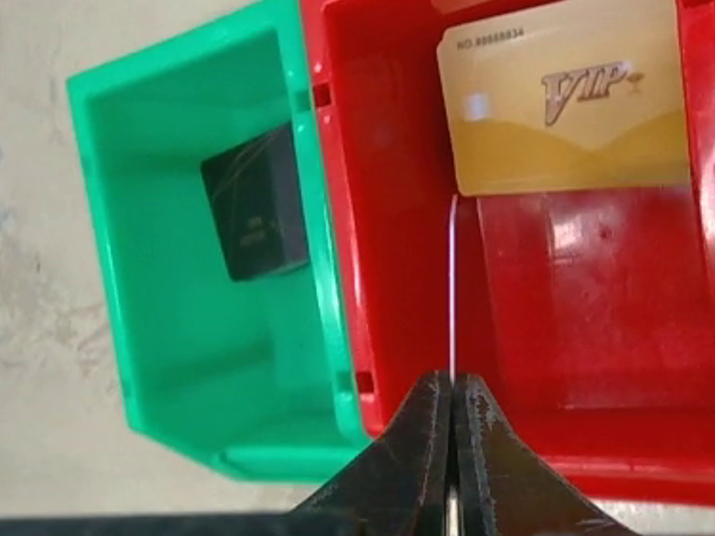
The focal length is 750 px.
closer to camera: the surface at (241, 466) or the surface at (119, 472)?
the surface at (241, 466)
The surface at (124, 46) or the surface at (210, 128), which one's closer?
the surface at (210, 128)
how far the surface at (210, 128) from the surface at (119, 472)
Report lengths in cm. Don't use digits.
twenty-three centimetres
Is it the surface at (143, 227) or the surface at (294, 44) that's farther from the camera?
the surface at (143, 227)
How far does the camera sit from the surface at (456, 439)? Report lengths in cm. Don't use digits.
eleven centimetres
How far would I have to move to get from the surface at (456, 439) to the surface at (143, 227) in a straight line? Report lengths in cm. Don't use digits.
twenty-three centimetres
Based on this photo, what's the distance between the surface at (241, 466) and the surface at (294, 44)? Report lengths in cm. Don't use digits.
eighteen centimetres
